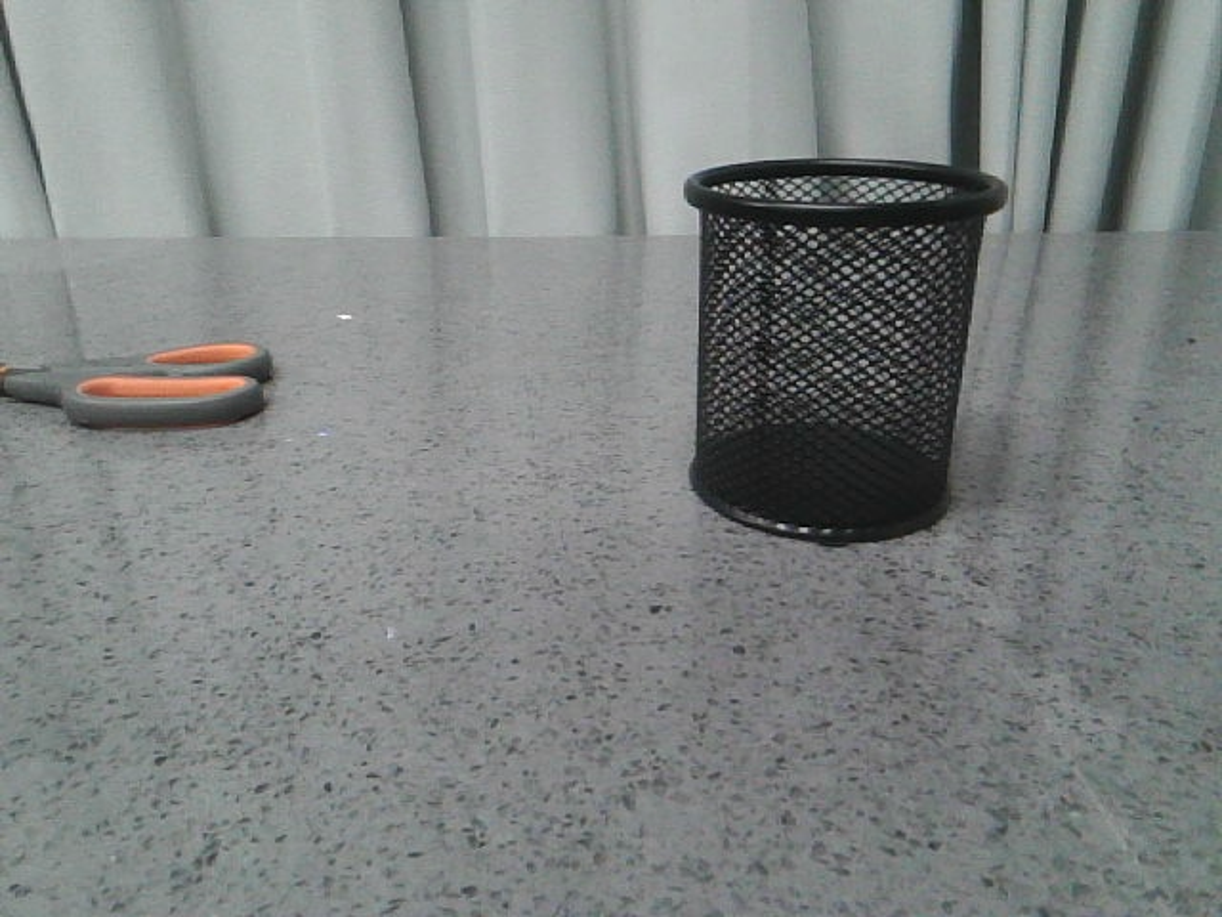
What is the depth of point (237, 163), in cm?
69.7
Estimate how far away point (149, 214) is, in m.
0.664
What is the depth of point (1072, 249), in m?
0.698
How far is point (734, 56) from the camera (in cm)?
62.1
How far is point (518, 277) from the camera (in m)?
0.683
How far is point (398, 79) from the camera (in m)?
0.636
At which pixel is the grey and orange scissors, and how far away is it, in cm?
(172, 386), 37.1 cm
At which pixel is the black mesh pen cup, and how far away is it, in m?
(835, 337), 0.249 m
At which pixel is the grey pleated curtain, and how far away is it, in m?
(119, 117), 0.637 m
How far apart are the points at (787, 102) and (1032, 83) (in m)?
0.173
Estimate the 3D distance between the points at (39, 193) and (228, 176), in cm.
12.5
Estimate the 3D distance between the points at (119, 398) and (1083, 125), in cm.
64.5
